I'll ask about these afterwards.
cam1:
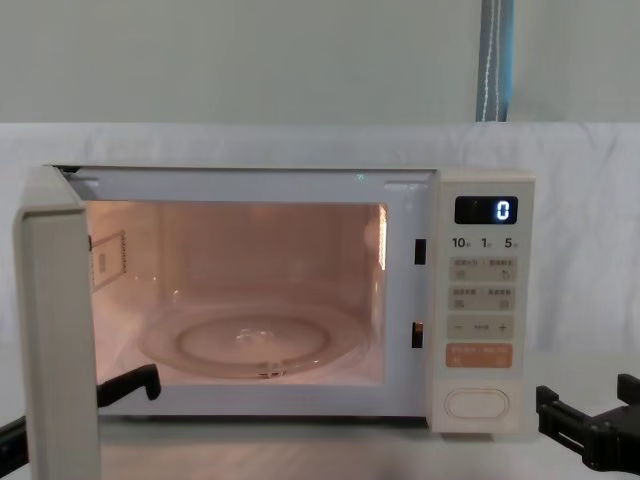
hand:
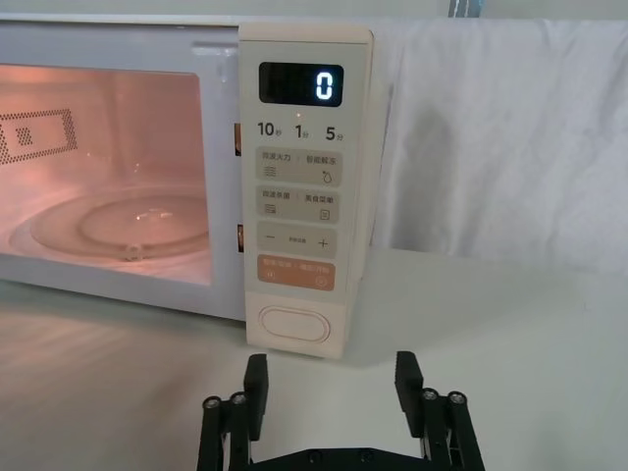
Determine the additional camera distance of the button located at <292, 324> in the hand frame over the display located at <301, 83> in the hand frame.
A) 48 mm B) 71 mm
B

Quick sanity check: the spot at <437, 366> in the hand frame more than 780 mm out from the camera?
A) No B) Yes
A

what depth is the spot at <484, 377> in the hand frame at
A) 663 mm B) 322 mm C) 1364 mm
B

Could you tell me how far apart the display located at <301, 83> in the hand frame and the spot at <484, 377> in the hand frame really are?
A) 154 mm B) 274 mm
B

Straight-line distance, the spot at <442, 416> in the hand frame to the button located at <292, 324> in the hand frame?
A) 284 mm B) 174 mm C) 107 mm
B

